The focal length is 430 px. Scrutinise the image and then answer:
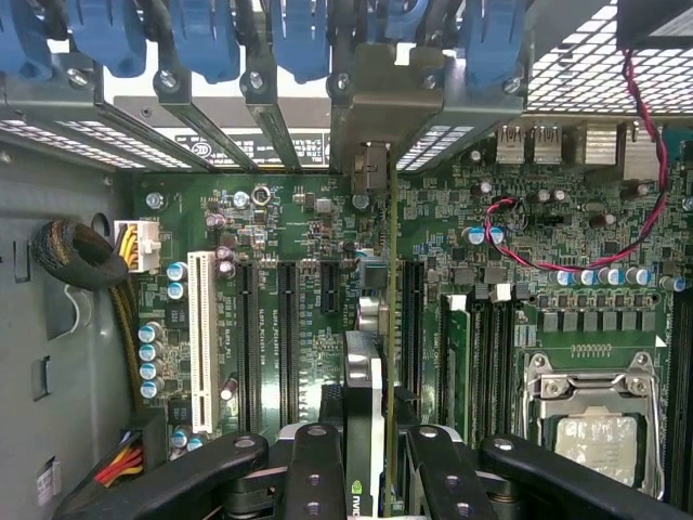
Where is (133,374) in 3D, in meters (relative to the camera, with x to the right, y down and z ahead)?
(-0.104, 0.054, 0.208)

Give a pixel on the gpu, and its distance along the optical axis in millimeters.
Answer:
[366, 401], 124 millimeters

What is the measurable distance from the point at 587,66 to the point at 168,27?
0.381 feet

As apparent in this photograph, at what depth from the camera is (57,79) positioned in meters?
0.097

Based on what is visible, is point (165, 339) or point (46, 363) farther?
point (165, 339)

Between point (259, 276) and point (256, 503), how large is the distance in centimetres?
13.1

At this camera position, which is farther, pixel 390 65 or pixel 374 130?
pixel 374 130

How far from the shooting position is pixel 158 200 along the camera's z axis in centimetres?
20.6

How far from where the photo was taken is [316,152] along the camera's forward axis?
0.662 ft

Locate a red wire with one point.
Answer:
(564, 268)

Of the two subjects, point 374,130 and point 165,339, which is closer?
point 374,130

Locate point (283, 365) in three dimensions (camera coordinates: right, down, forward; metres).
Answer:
(-0.031, 0.050, 0.213)

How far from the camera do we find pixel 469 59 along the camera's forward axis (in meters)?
0.091

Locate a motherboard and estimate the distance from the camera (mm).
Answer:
(270, 217), 209 mm

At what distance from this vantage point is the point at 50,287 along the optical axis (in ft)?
0.510

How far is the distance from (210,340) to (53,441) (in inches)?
2.77

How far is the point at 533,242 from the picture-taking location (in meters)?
0.216

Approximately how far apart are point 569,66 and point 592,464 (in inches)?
7.73

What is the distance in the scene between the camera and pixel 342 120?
113mm

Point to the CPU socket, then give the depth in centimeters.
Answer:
(590, 418), 21.7 centimeters

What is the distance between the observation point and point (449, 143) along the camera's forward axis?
139 mm
